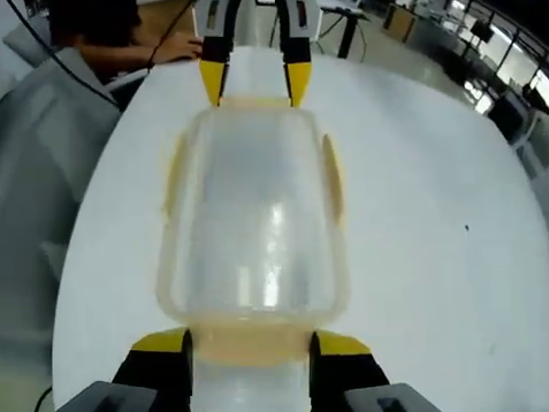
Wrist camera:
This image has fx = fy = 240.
* **point (x=361, y=52) depth value (millimetres):** 2490
* **depth at point (x=363, y=152) (millimetres):** 354
* **measured depth of point (x=373, y=284) (millimetres):** 246
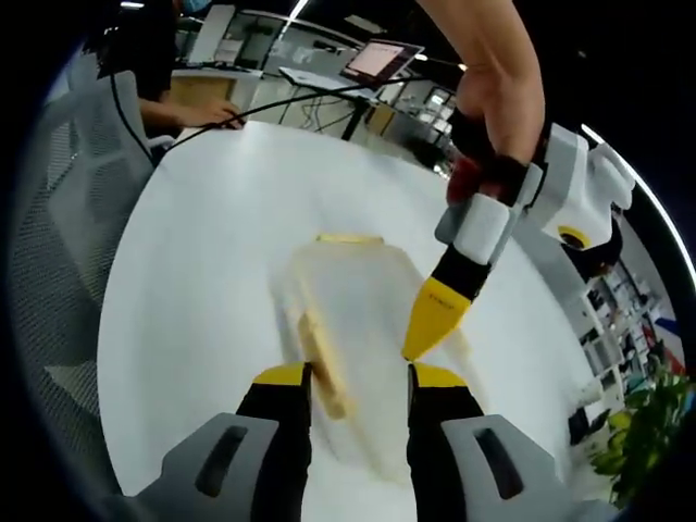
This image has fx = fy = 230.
* **point (x=412, y=147) depth value (millimetres):** 4651
* **depth at point (x=498, y=293) (millimetres):** 410
* **measured depth of point (x=390, y=120) (millimetres):** 4237
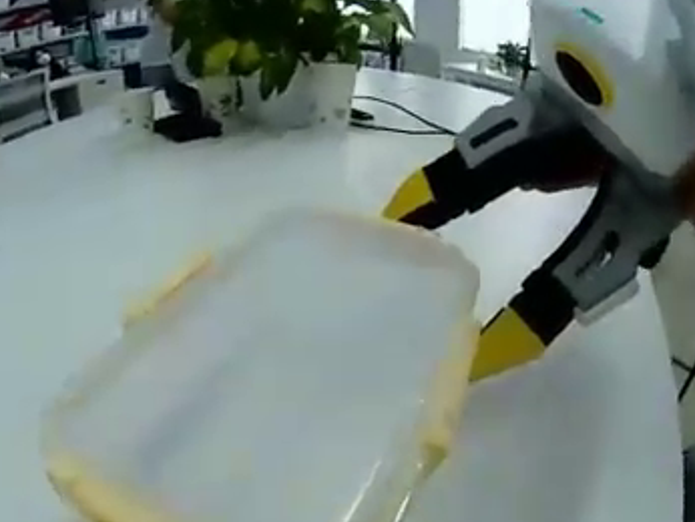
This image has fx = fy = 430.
* **point (x=509, y=209) depth value (millimetres):** 449
* **depth at point (x=221, y=15) (millimetres):** 521
* **measured depth of point (x=55, y=57) (millimetres):** 3271
